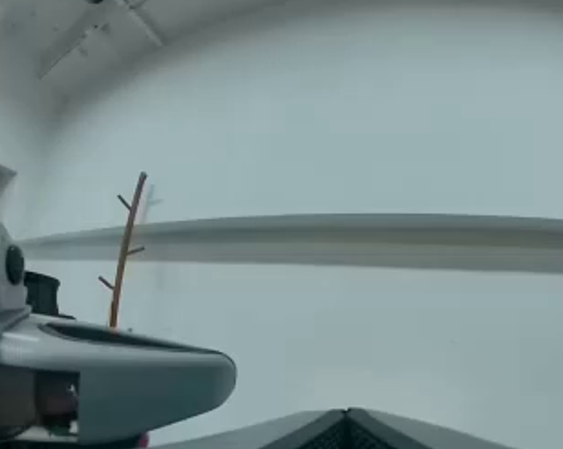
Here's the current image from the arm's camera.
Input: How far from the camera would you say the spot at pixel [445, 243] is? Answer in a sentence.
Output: The camera is separated from the spot at pixel [445, 243] by 89.8 cm.
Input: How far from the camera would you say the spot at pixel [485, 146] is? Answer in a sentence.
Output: The camera is separated from the spot at pixel [485, 146] by 81.7 cm.
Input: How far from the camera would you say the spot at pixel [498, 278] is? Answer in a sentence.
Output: The camera is separated from the spot at pixel [498, 278] by 76.7 cm.
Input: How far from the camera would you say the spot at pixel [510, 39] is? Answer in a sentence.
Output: The camera is separated from the spot at pixel [510, 39] by 94.7 cm.
